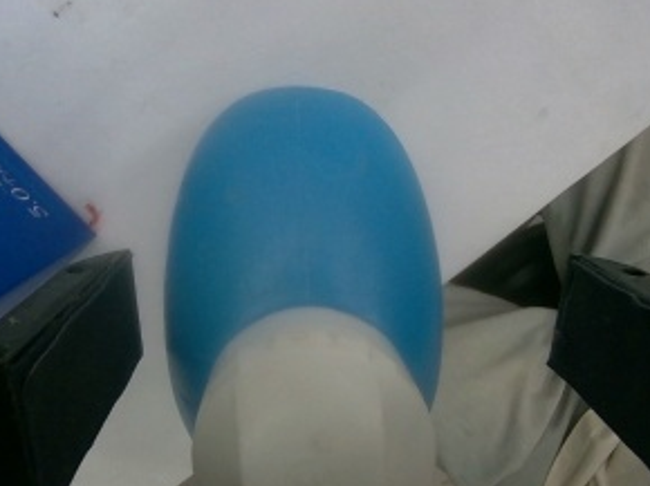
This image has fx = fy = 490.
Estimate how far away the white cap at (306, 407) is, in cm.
5.5
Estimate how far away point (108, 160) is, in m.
0.236
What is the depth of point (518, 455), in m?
0.403
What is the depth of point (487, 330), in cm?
43.1
